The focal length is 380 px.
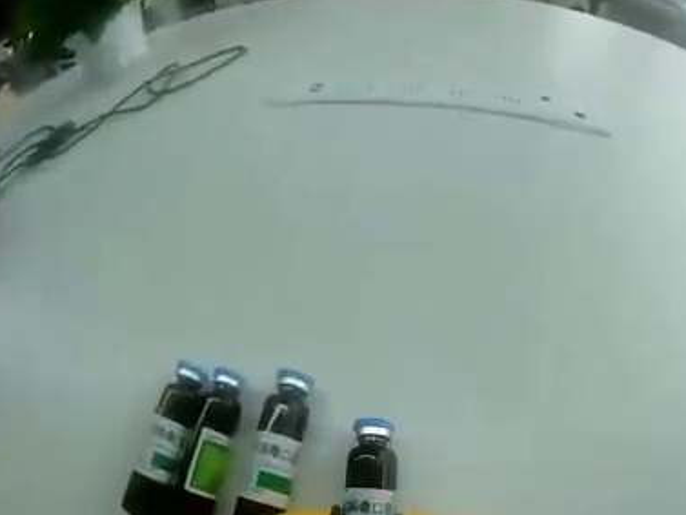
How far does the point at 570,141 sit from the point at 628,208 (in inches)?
3.00

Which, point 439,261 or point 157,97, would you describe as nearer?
point 439,261

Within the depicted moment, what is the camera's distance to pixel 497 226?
0.638 feet

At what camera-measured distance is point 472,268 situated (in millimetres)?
178

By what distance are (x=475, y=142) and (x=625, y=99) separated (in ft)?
0.74

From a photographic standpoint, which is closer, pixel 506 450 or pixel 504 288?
pixel 506 450

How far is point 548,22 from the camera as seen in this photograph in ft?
1.62

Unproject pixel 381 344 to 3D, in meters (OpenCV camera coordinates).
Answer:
(0.016, 0.037, 0.158)

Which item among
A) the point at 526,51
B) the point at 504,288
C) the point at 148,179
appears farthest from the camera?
the point at 526,51

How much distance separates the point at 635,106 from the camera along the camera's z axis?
11.42 inches

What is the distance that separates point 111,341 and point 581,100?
411mm

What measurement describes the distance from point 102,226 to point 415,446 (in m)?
0.26

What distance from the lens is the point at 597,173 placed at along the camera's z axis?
21.8cm

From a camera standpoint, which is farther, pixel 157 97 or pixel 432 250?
pixel 157 97

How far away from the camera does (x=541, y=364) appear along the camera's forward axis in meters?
0.14

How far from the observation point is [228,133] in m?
0.30

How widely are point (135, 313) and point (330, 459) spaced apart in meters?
0.14

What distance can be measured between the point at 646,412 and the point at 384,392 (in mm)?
117

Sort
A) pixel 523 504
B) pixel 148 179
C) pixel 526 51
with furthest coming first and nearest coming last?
pixel 526 51
pixel 148 179
pixel 523 504

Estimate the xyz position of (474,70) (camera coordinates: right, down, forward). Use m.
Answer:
(0.123, -0.192, 0.336)

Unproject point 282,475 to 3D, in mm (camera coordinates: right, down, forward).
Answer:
(-22, 72, 113)

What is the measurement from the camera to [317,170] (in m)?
0.24

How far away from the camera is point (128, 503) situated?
0.358 feet
